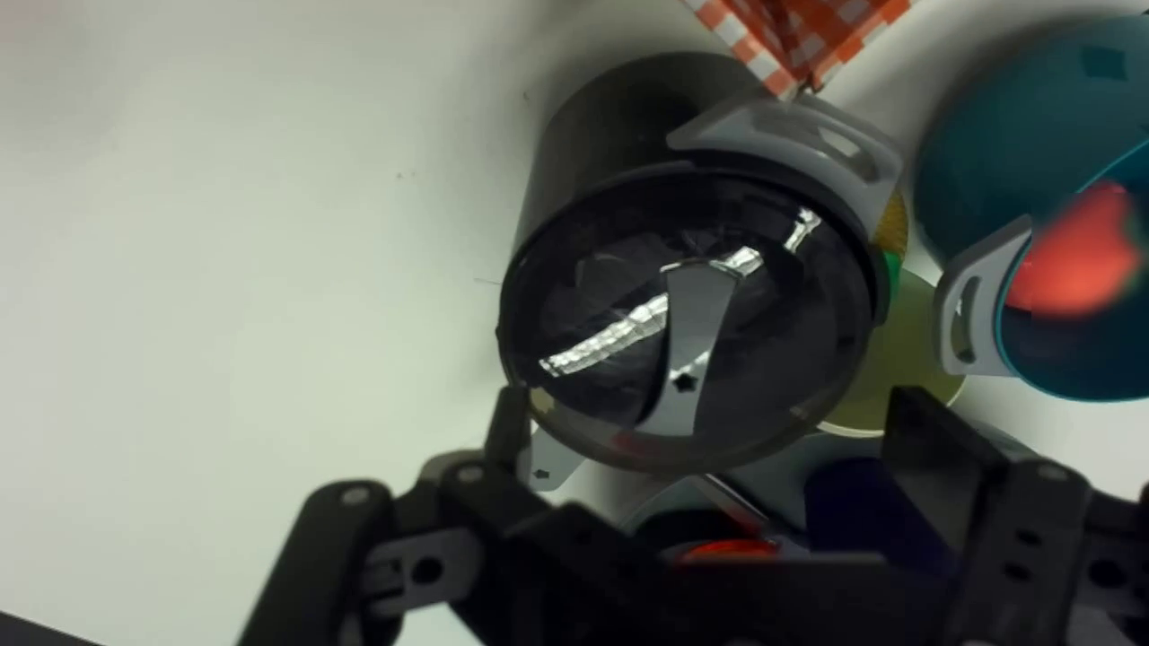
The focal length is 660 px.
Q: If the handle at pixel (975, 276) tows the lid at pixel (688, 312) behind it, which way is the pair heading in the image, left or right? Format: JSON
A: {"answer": "right"}
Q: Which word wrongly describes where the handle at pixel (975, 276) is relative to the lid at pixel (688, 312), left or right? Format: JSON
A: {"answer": "left"}
